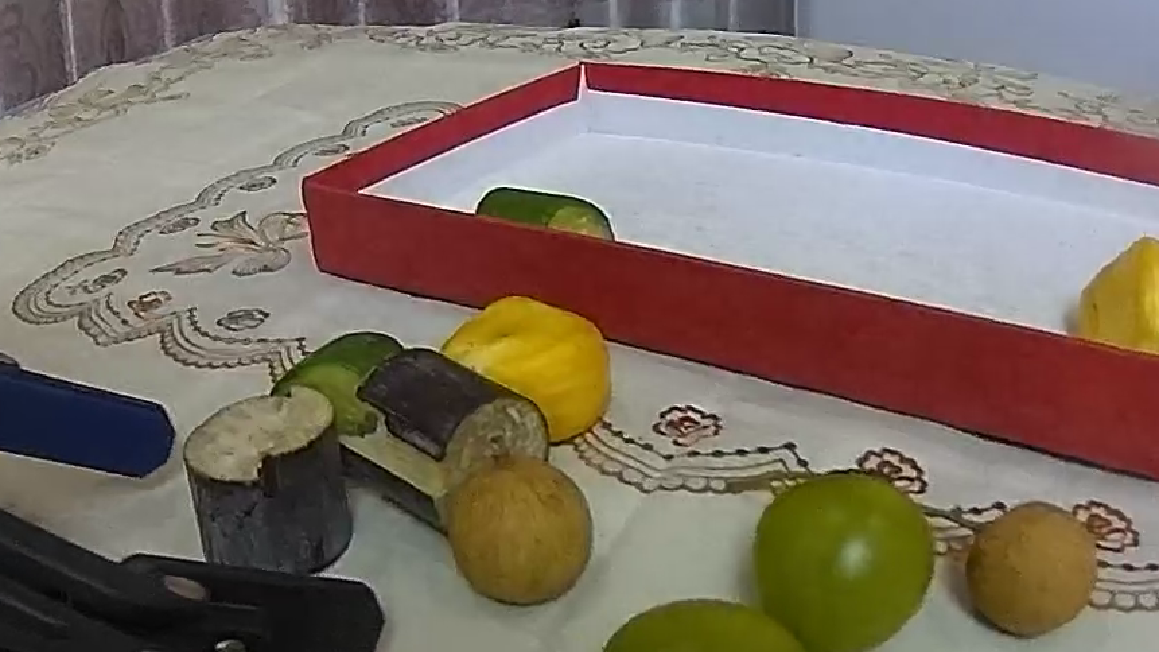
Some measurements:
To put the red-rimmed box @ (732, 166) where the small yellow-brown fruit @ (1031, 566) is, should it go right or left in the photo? right
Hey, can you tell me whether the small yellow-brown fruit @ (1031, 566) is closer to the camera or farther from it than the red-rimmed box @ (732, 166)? closer
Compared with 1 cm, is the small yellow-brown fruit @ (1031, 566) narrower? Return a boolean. false
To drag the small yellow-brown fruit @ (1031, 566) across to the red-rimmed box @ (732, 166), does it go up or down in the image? up
